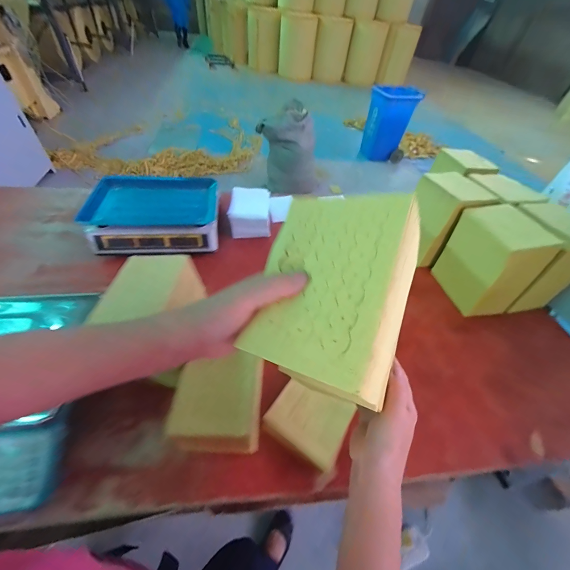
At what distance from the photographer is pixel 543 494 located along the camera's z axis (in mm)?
1054

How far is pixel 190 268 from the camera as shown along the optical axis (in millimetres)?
491

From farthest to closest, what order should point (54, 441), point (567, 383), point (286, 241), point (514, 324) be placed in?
1. point (514, 324)
2. point (567, 383)
3. point (54, 441)
4. point (286, 241)

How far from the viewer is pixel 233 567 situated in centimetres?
62.1

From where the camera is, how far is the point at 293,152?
2.276 metres

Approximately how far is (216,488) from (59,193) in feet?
3.348

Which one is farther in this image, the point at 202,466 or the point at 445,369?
the point at 445,369

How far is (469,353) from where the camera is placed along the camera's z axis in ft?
1.908

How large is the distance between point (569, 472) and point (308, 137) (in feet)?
8.217

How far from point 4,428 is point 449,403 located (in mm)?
696

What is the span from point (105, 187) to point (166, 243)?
22.5cm

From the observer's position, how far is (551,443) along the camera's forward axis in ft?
1.552

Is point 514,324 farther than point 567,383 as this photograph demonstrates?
Yes

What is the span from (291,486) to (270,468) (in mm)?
42

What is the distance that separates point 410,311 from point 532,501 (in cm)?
118.0

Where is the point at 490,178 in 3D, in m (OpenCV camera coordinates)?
(0.571, -0.297, 0.727)

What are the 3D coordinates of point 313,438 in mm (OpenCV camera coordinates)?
(46, 251, 428)

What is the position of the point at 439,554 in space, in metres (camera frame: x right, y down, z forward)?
(0.574, 1.004, 0.973)

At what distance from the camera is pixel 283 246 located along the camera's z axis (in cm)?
25.4

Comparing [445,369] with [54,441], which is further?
[445,369]

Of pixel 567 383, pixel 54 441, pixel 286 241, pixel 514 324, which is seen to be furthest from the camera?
pixel 514 324

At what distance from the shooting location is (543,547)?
1.002 metres

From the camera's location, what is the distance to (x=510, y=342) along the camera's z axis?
23.84 inches
